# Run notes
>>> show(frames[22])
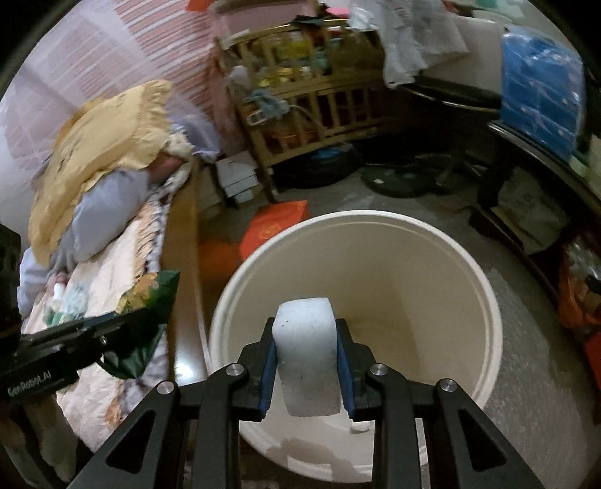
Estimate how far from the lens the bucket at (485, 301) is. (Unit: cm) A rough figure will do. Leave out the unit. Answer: 16
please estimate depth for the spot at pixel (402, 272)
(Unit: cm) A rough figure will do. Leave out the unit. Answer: 28
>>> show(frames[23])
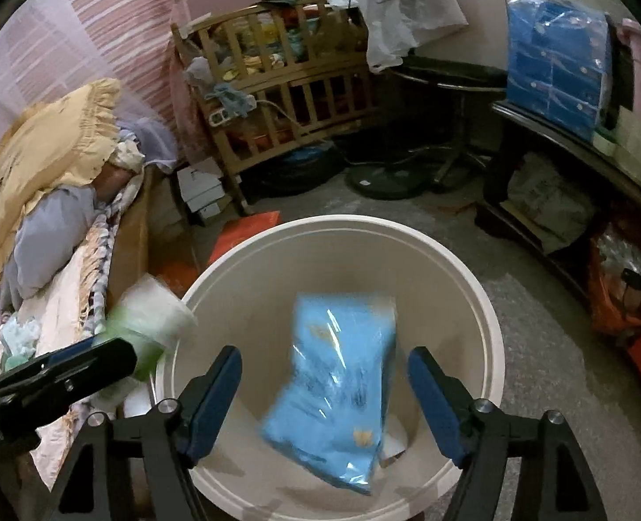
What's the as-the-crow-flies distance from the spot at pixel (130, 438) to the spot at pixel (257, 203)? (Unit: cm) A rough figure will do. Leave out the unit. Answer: 116
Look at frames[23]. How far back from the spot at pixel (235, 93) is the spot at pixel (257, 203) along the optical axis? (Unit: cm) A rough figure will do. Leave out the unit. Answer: 38
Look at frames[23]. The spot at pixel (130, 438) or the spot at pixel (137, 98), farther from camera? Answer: spot at pixel (137, 98)
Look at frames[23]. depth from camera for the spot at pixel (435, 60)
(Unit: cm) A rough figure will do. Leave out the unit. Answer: 68
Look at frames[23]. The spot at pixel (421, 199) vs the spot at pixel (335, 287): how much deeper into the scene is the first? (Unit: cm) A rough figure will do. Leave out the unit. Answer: 68
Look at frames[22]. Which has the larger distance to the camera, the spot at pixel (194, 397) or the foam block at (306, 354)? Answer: foam block at (306, 354)
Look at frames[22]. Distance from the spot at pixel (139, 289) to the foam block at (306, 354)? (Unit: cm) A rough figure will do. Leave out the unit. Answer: 11
